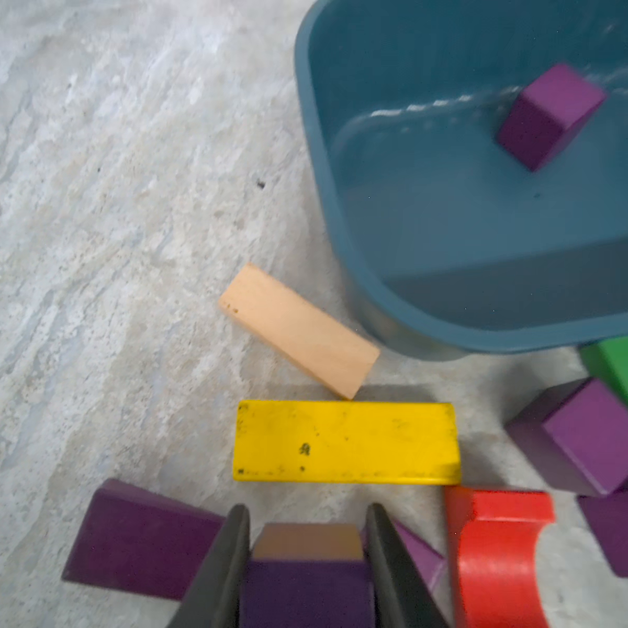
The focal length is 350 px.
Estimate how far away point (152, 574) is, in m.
0.131
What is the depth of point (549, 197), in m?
0.182
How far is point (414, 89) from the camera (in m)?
0.194
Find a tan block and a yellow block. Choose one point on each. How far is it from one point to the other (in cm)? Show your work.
Tan block: at (299, 328), depth ≈ 15.5 cm
Yellow block: at (348, 441), depth ≈ 14.0 cm
Offset across the image ≈ 4.6 cm
Depth offset = 15.5 - 14.0 = 1.5 cm
Distance = sqrt(offset across the image^2 + depth offset^2) = sqrt(4.6^2 + 1.5^2) = 4.8 cm
